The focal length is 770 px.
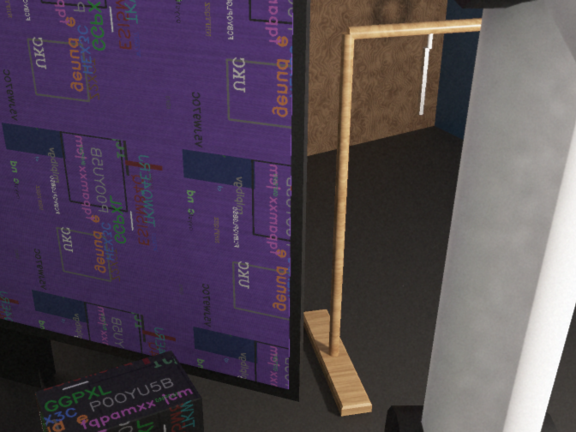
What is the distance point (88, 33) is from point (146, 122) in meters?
0.07

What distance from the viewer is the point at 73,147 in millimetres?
588

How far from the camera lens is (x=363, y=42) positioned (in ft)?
4.05

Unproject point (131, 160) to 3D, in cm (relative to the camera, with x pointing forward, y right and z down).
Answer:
(57.6, -11.8, -4.2)

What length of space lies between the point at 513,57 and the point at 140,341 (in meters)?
0.44

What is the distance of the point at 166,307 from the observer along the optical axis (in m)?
0.63

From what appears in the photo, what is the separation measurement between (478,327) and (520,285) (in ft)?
0.12

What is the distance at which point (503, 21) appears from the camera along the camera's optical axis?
32.0 cm

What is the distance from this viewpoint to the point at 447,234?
1.05 metres

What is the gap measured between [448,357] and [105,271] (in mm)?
323

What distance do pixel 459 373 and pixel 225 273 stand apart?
0.23 m

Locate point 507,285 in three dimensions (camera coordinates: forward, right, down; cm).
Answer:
(37.3, 10.4, 3.3)

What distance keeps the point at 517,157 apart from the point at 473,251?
0.190 feet

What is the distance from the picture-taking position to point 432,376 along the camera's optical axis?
17.60 inches

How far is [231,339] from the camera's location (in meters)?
0.62

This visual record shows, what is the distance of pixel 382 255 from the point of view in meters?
1.00

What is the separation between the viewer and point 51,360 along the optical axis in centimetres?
75.8

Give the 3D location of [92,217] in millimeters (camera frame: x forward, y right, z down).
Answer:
(614, -158, 1)
